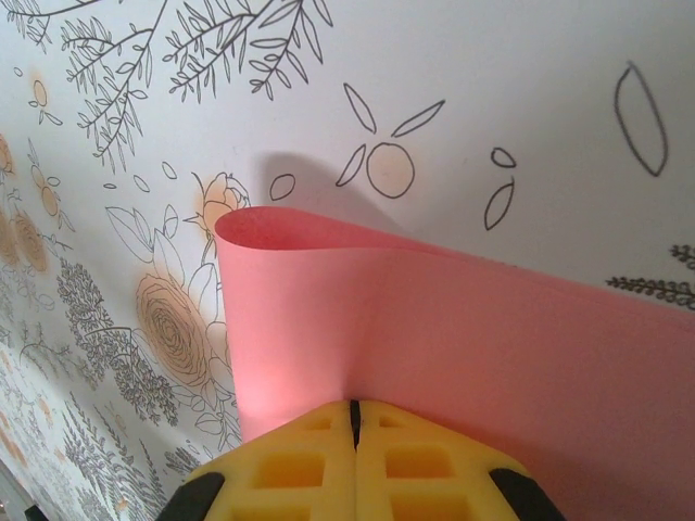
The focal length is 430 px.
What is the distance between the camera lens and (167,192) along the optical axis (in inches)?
4.40

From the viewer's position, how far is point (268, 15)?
7.5 cm

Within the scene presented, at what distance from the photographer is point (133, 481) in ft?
0.69

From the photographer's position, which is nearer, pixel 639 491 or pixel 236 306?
pixel 639 491

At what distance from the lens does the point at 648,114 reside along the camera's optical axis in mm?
49

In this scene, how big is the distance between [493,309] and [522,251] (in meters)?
0.01

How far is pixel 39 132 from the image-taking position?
147 mm

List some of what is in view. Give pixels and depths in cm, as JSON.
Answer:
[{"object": "sheet", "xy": [456, 335], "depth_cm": 7.3}]

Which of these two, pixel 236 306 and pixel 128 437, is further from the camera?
pixel 128 437

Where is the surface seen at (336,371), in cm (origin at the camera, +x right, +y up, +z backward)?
(-0.3, -2.3, -8.9)

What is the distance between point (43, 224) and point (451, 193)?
0.18 metres

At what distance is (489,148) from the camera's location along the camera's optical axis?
0.198ft

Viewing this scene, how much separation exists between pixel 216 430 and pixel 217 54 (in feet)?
0.37

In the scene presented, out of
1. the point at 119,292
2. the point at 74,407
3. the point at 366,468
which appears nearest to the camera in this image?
the point at 366,468

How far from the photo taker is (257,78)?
0.08 metres

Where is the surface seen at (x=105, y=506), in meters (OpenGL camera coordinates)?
(-0.152, -0.153, -0.261)

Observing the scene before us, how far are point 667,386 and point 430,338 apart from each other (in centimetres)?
3.5

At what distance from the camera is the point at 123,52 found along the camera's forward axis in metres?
0.10
